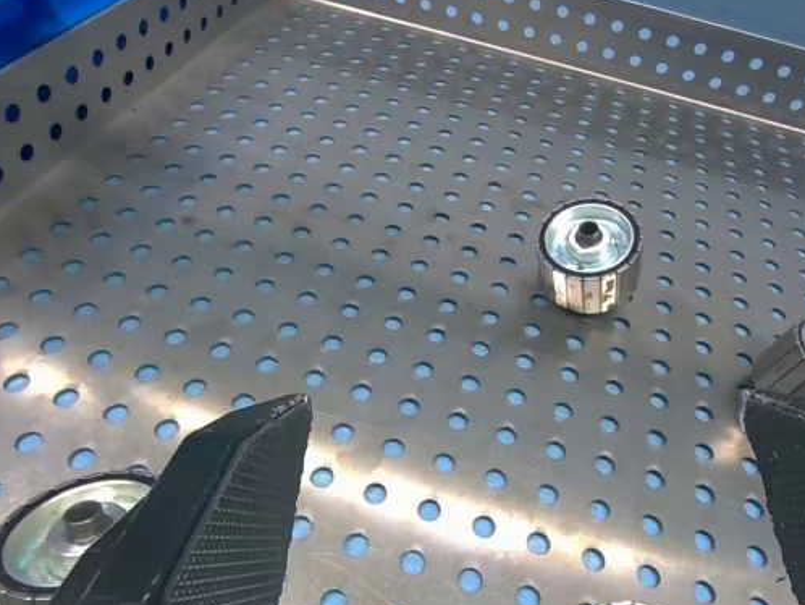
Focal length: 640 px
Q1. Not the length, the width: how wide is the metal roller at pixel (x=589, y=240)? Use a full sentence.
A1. The metal roller at pixel (x=589, y=240) measures 35 mm across.

